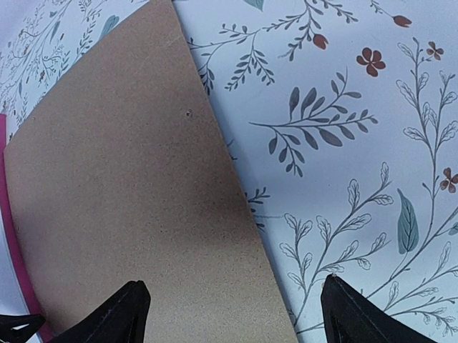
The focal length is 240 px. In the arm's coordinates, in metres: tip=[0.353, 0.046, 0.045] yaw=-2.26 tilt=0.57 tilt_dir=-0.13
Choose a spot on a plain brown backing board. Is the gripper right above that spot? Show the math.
Plain brown backing board: pixel (126, 193)
Spot straight below the gripper: (255, 264)
Offset right in the image ≈ -0.091 m
Offset up in the image ≈ 0.041 m
Image right, in the arm's axes = (cos(yaw), sin(yaw)) = (cos(-2.26), sin(-2.26)) = (-0.636, -0.772)
Image up, in the arm's axes = (-sin(yaw), cos(yaw)) = (0.772, -0.636)
Move = offset right × image right + offset up × image up = -0.091 × (-0.636, -0.772) + 0.041 × (0.772, -0.636) = (0.090, 0.044) m
Target = tip + move = (0.353, 0.046) + (0.090, 0.044) = (0.443, 0.090) m
Length of the move = √(0.090² + 0.044²) = 0.100 m
Lined up (within 0.02 m)? 0.100 ≥ 0.02, so no
